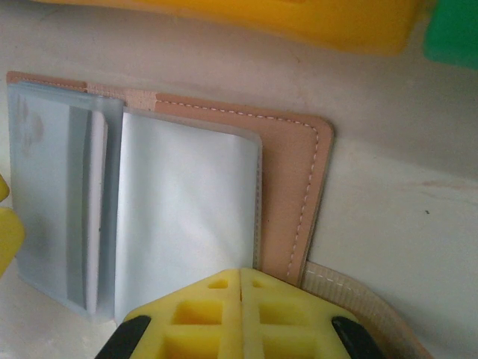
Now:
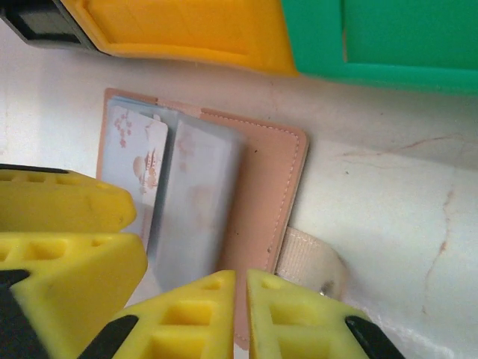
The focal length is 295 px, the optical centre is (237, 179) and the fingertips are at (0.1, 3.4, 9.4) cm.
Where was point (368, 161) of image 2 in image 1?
[466, 197]
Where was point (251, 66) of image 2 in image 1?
[300, 31]
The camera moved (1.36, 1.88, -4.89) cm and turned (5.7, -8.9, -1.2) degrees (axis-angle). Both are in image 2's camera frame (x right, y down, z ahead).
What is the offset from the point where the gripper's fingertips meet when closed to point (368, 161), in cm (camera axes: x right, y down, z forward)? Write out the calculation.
Match in image 1: (466, 197)
Lens distortion: small
Without the rotation = (466, 197) rotated by (-5.7, 8.9, 1.2) degrees = (553, 238)
Shift in x = 553 - 368 = 185 px
Pixels from centre = 553 - 237 = 316 px
Depth = (focal length × move right - pixels from centre × move ahead) / shift = (295 × 1.36 - 316 × (-4.89)) / 185 = (401.2 - (-1545.24)) / 185 = 1946.44 / 185 = 10.5 cm
Right of the camera = (x - centre x) × depth / focal length = (368 - 237) × 10.5 / 295 = 4.7 cm
Down from the camera = (y - centre y) × depth / focal length = (161 - 179) × 10.5 / 295 = -0.6 cm
Offset = (right, down, depth) - fingertips = (4.7, -0.6, 10.5) - (0.1, 3.4, 9.4) = (4.6, -4.0, 1.1) cm
If I closed now, would that point be between the fingertips? no
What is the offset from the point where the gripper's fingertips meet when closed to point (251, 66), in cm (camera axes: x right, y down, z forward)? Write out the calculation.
Match in image 1: (300, 31)
Lens distortion: small
Without the rotation = (300, 31) rotated by (-5.7, 8.9, 1.2) degrees = (349, 62)
Shift in x = 349 - 251 = 98 px
Pixels from centre = 349 - 237 = 112 px
Depth = (focal length × move right - pixels from centre × move ahead) / shift = (295 × 1.36 - 112 × (-4.89)) / 98 = (401.2 - (-547.68)) / 98 = 948.88 / 98 = 9.7 cm
Right of the camera = (x - centre x) × depth / focal length = (251 - 237) × 9.7 / 295 = 0.5 cm
Down from the camera = (y - centre y) × depth / focal length = (66 - 179) × 9.7 / 295 = -3.7 cm
Offset = (right, down, depth) - fingertips = (0.5, -3.7, 9.7) - (0.1, 3.4, 9.4) = (0.4, -7.1, 0.3) cm
If I closed now, would that point be between the fingertips? no
